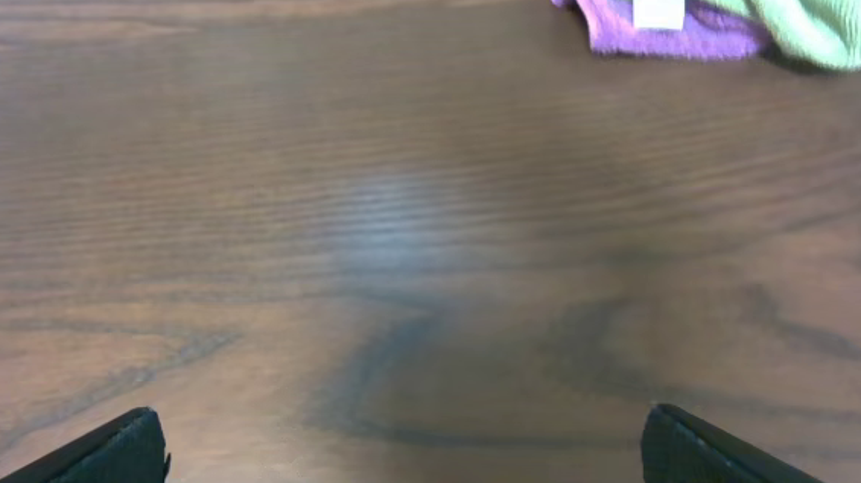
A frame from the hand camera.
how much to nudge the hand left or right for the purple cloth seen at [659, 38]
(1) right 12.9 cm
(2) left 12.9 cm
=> 1
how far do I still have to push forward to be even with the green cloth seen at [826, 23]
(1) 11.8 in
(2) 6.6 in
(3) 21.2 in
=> 2
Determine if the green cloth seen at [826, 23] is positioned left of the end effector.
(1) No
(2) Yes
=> 1
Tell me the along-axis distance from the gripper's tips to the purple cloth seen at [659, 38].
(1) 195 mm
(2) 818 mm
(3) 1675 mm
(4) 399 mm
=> 1
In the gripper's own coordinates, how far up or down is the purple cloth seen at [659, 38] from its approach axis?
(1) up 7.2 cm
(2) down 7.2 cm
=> 1
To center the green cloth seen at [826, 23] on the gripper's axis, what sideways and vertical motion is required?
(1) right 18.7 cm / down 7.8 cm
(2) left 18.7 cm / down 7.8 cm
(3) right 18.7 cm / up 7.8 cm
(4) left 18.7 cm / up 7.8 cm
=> 3
